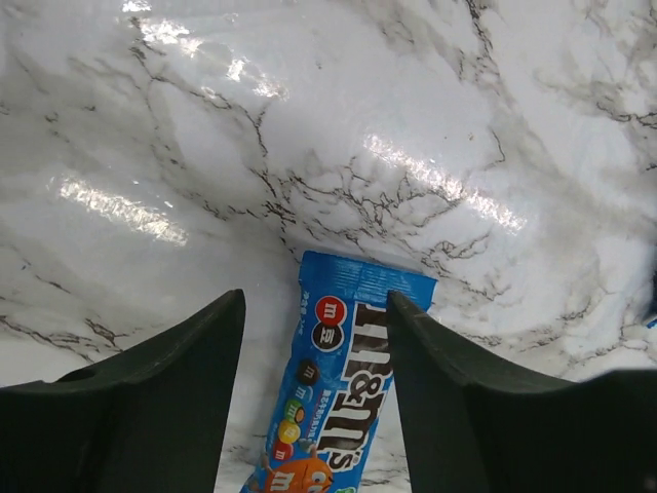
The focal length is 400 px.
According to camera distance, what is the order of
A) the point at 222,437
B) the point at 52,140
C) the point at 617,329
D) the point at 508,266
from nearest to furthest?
the point at 222,437, the point at 52,140, the point at 508,266, the point at 617,329

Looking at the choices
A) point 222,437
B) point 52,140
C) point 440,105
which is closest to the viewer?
point 222,437

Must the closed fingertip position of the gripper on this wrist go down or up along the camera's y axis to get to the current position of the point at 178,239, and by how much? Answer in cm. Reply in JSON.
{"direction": "up", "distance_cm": 2.4}

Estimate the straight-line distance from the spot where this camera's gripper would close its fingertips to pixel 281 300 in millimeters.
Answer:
37

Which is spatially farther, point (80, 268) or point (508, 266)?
point (508, 266)

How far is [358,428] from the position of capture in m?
0.184

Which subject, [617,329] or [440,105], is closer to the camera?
[440,105]

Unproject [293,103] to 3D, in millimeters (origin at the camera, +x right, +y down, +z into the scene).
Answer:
(-15, -59, 159)

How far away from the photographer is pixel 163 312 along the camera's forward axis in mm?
174

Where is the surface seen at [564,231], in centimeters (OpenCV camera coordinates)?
(11.7, -1.0, 20.0)

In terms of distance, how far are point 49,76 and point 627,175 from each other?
255 mm

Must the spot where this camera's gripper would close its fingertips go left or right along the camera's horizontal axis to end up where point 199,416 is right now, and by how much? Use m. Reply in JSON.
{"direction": "left", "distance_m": 0.027}

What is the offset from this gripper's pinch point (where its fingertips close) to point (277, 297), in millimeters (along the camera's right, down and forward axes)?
(-18, 2, 33)

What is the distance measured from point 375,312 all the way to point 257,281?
54mm

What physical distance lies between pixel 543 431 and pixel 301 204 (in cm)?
13.6

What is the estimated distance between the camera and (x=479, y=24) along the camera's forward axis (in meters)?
0.164

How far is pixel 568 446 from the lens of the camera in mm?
44

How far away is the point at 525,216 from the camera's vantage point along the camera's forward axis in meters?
0.193

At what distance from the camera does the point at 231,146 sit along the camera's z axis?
160mm

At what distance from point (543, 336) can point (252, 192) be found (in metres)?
0.172

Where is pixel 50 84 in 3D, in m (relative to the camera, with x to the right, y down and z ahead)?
(-0.100, -0.060, 0.142)

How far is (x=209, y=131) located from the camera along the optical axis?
157 millimetres

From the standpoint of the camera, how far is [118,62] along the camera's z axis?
144mm

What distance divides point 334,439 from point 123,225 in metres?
0.131

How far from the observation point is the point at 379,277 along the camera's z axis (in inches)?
7.06

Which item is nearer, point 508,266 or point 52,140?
point 52,140
